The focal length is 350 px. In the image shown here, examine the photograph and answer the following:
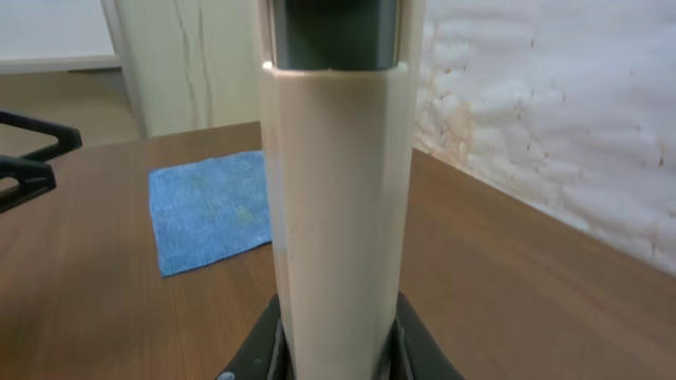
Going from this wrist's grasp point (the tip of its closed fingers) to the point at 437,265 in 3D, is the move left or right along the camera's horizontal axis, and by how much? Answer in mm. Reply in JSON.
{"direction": "right", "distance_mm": 117}

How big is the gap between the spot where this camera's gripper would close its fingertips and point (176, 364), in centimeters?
25.2

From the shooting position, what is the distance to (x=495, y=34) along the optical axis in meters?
0.512

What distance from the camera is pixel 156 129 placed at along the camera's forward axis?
4.751 ft

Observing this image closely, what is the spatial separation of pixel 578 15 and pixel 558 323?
0.361 metres

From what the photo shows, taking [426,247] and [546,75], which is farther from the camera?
[546,75]

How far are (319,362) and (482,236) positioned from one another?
420mm

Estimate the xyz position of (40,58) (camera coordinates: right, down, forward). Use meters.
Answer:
(-0.941, -0.428, 1.097)

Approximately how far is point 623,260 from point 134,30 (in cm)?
152.8

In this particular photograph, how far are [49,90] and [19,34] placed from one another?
18.3 cm

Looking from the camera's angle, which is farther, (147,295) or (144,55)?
(144,55)

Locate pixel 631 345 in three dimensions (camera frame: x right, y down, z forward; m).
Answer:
(0.260, 0.135, 0.302)

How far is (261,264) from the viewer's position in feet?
1.302

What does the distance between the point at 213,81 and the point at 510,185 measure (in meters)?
1.357

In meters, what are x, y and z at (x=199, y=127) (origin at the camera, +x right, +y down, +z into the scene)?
(-0.615, -0.296, 1.558)

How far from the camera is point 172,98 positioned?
143.9 cm

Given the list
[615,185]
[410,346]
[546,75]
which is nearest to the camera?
[410,346]

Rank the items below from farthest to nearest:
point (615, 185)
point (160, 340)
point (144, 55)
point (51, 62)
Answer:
point (144, 55) > point (51, 62) > point (615, 185) > point (160, 340)

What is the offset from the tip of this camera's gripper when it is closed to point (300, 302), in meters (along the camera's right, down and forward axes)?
(-0.007, -0.010, -0.034)

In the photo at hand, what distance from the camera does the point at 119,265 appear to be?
390mm

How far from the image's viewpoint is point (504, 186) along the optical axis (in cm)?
55.0

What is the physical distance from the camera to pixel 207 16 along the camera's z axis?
140.4 cm

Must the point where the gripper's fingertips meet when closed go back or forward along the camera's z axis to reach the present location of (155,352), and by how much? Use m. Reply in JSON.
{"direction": "forward", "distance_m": 0.195}

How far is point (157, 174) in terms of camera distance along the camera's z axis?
592 mm

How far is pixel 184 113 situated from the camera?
4.902 ft

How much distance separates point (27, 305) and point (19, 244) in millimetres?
133
